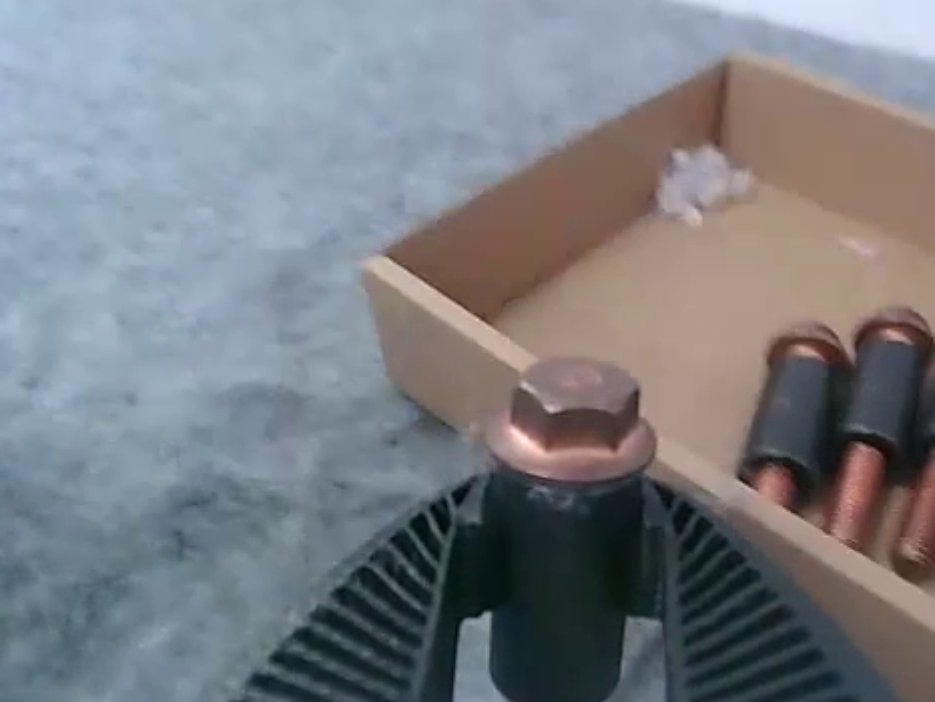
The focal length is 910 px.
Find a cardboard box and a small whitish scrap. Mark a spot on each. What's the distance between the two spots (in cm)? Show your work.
Cardboard box: at (881, 207), depth ≈ 30.0 cm
Small whitish scrap: at (703, 181), depth ≈ 31.3 cm
Gap across the image ≈ 5.8 cm
Depth gap = 31.3 - 30.0 = 1.3 cm
Straight-line distance = √(gap across the image² + depth gap²) = √(5.8² + 1.3²) = 5.9 cm
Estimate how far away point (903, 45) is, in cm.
41.6
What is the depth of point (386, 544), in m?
0.105
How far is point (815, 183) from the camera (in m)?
0.310
